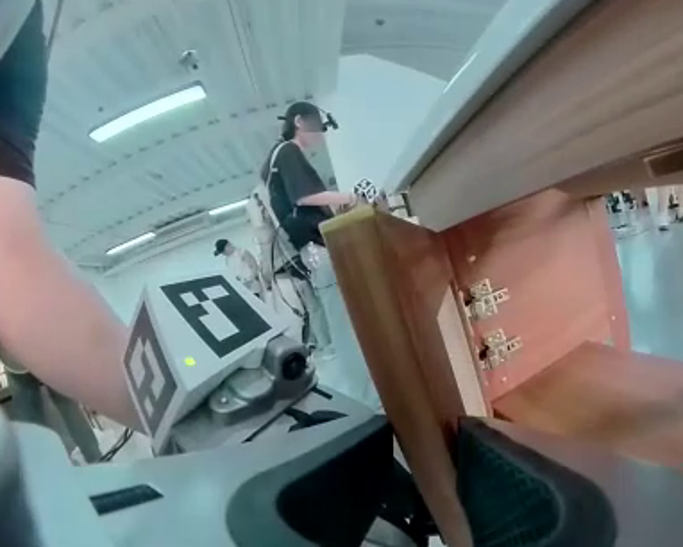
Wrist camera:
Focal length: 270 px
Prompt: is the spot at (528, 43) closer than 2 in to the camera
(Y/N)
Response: N.

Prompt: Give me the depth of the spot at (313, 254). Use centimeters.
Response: Approximately 119.2 cm.

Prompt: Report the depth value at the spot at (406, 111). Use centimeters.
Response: Approximately 369.7 cm.

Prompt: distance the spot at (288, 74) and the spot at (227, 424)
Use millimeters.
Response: Approximately 3519 mm.

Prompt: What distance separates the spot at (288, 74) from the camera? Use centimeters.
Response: Approximately 275.0 cm.

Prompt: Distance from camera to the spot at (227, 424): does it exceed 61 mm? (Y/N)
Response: Y.

